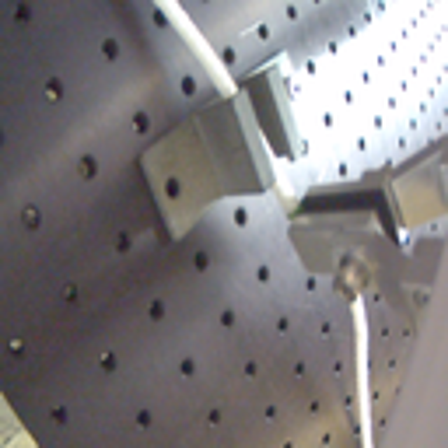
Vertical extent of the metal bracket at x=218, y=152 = 2.9cm
